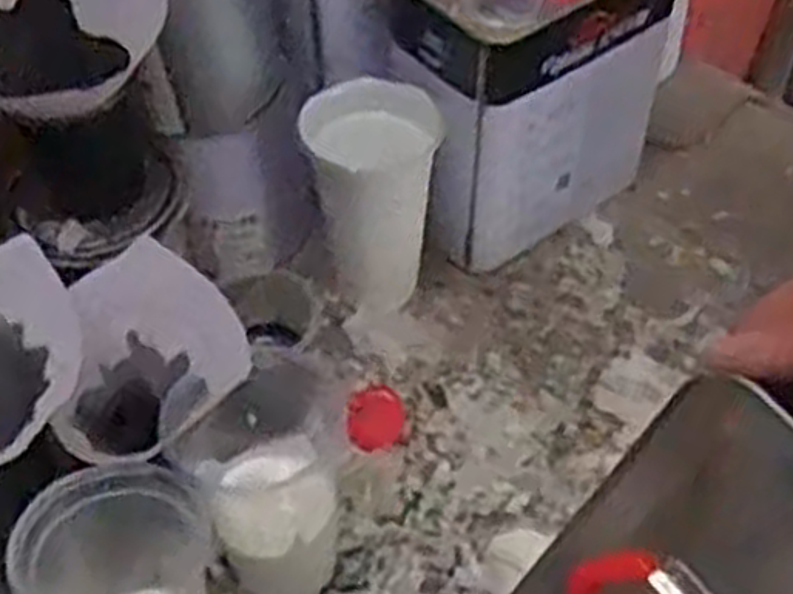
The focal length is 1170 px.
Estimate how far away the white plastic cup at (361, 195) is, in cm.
74.2
